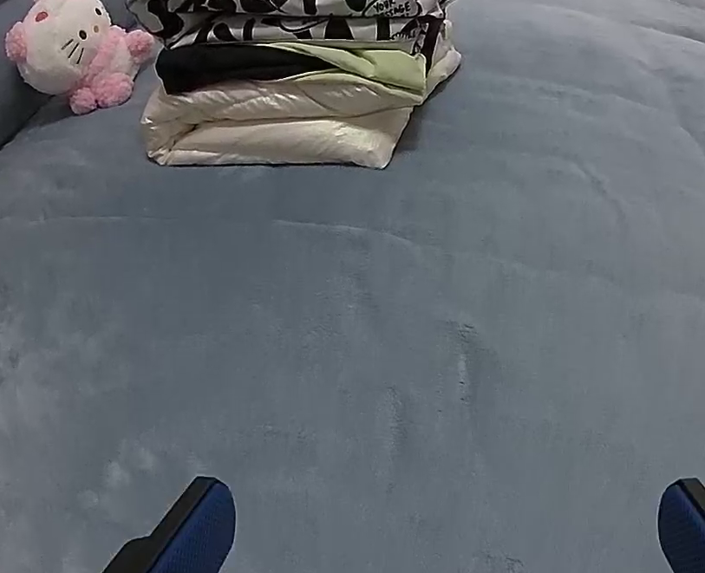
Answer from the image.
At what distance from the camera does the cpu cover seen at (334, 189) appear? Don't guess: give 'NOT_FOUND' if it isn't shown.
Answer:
NOT_FOUND
How far into the scene is the point at (223, 263), counting from the camera?
Answer:
Relative to the camera, the point at (223, 263) sits at a depth of 37.9 centimetres.
At which pixel can you see the pink plush toy, and how far away, in cm? Don't guess: give 'NOT_FOUND' if it isn't shown.
Answer:
(75, 44), 62.6 centimetres
How far away does the bed seen at (531, 270) sit from the point where this was shot? Don't guess: give 'NOT_FOUND' if it isn't shown.
Answer:
From the viewpoint of this photo, the bed seen at (531, 270) is 34.7 centimetres away.
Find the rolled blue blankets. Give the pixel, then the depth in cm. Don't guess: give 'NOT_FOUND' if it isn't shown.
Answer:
NOT_FOUND
